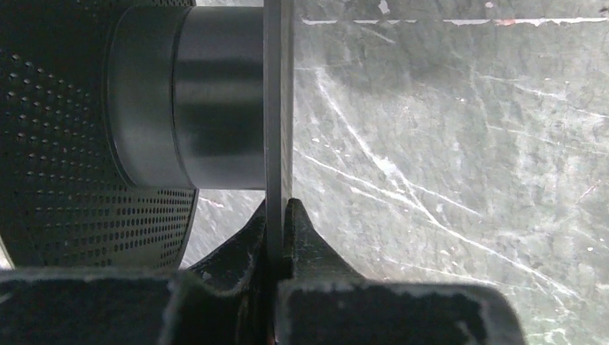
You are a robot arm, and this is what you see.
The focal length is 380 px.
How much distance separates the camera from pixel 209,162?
about 14.7 cm

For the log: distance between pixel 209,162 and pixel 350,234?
about 25.8 cm

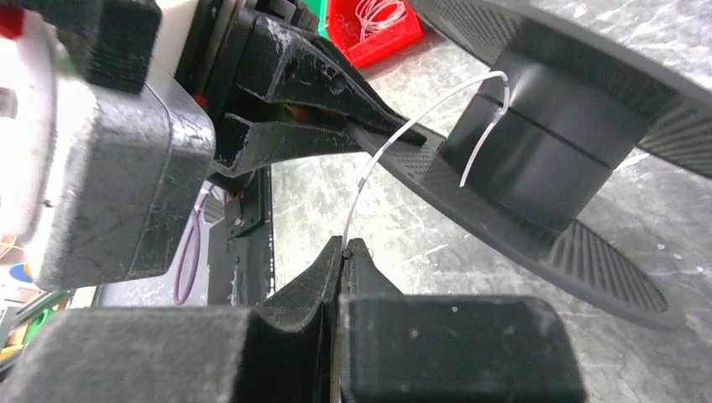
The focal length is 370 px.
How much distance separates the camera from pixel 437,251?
about 34.8 cm

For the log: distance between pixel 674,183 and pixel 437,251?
about 18.9 cm

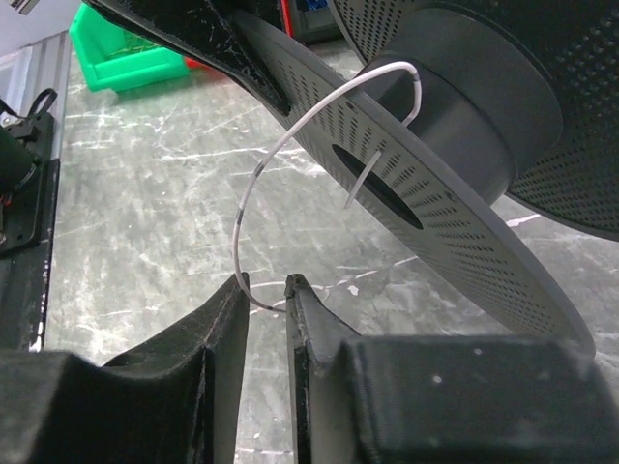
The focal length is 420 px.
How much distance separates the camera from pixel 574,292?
about 28.4 cm

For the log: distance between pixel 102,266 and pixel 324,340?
about 33.9 cm

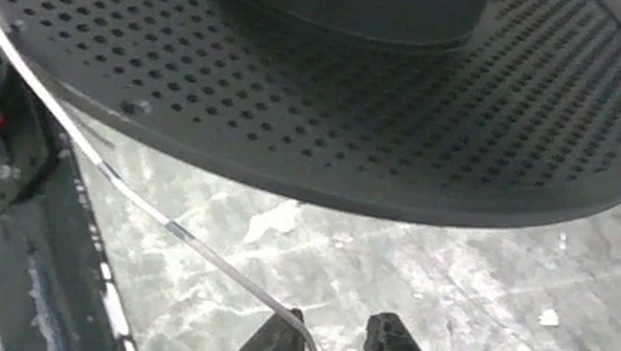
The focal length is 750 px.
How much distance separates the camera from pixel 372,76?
about 16.6 cm

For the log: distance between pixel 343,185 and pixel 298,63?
about 3.9 cm

